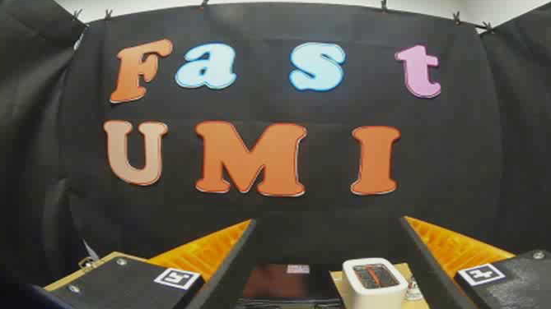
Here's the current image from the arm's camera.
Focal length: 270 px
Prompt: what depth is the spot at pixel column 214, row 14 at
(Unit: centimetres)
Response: It's about 84.3 centimetres away.

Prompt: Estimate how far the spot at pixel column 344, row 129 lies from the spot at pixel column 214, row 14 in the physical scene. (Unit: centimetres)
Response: The distance is about 66.8 centimetres.

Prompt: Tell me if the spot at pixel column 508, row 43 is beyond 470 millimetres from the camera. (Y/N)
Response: Y

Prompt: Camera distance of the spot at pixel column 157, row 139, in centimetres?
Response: About 86.7 centimetres from the camera.

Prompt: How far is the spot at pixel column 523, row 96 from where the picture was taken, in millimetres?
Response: The spot at pixel column 523, row 96 sits about 657 millimetres away.

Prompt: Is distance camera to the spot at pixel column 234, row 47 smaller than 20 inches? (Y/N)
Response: N

